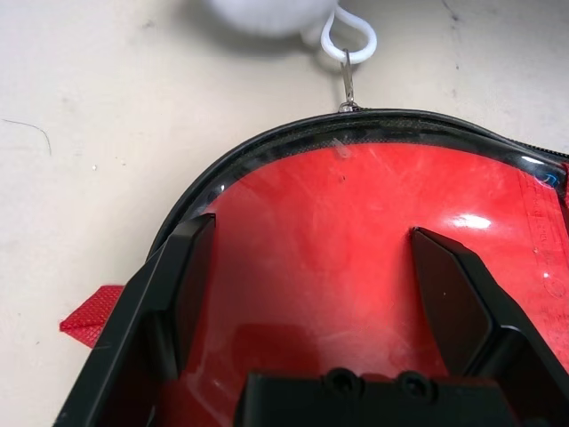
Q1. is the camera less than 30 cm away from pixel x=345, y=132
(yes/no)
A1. yes

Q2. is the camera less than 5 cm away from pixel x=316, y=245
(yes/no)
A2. no

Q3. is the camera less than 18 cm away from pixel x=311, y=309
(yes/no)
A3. yes

